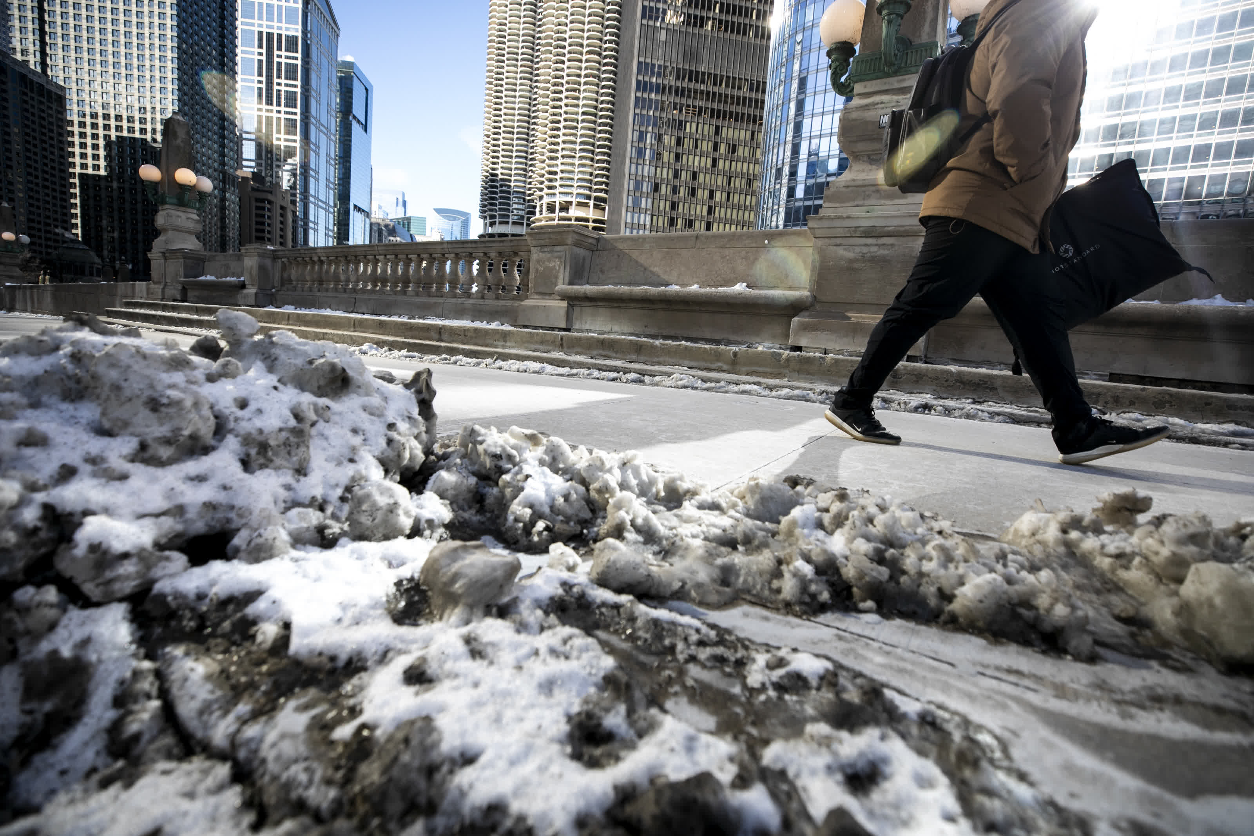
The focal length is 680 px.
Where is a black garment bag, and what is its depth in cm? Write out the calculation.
Pixel: (1109, 243)
Edge pixels: (1094, 317), (1126, 159)
Span in pixels = √((1126 - 1094)² + (317 - 159)²) = 161 px
Real span ≈ 45.4 cm
Depth = focal length × real span / span in pixels = 680 × 45.4 / 161 = 191.8 cm
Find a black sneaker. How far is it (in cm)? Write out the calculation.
Pixel: (1105, 440)
Edge pixels: (1059, 449), (1170, 429)
Span in pixels = √((1170 - 1059)² + (449 - 429)²) = 113 px
Real span ≈ 30.7 cm
Depth = focal length × real span / span in pixels = 680 × 30.7 / 113 = 184.7 cm
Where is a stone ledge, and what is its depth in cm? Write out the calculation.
Pixel: (691, 297)
Edge pixels: (558, 292), (812, 302)
Span in pixels = √((812 - 558)² + (302 - 292)²) = 254 px
Real span ≈ 149.6 cm
Depth = focal length × real span / span in pixels = 680 × 149.6 / 254 = 400.5 cm
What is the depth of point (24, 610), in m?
0.940
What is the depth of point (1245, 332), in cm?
283.1
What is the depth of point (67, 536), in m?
1.009
